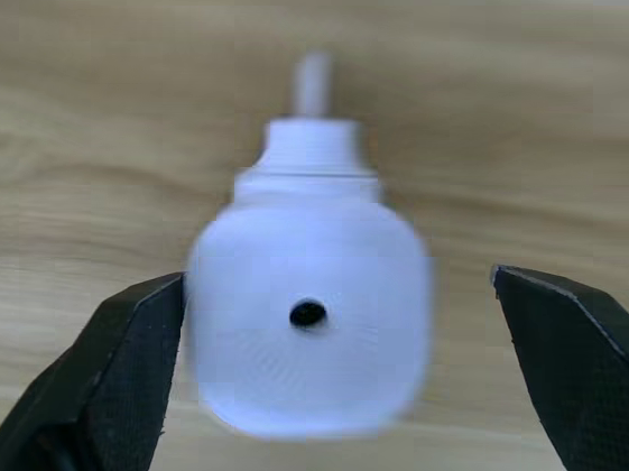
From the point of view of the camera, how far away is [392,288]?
9.3 centimetres

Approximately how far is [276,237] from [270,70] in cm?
5.3

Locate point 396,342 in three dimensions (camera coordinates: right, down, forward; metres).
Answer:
(0.018, 0.023, 0.094)

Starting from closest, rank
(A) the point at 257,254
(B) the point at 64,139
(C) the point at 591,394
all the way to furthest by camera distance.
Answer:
(C) the point at 591,394 → (A) the point at 257,254 → (B) the point at 64,139

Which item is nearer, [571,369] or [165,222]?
[571,369]

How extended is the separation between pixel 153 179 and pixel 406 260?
0.240 ft

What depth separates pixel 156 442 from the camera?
7.9cm

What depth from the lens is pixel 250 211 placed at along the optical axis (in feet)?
0.298

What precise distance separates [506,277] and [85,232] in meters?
0.111

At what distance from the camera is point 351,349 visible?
91mm

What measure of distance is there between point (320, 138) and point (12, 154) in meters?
0.086

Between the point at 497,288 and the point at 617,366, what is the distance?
0.125ft

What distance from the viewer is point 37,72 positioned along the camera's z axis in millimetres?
116

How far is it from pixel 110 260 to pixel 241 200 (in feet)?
0.174

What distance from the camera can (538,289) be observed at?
0.084 metres

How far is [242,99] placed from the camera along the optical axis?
11.8 cm

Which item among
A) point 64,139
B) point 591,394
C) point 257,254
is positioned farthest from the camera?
point 64,139

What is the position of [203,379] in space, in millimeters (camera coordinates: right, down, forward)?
(-23, 30, 90)

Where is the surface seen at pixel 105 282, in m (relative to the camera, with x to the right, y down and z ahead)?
(-0.060, 0.014, 0.125)

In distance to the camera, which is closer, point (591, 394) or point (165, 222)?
point (591, 394)

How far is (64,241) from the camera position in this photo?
123mm

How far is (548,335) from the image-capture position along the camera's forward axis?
0.263ft

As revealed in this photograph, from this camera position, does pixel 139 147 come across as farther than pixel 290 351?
Yes
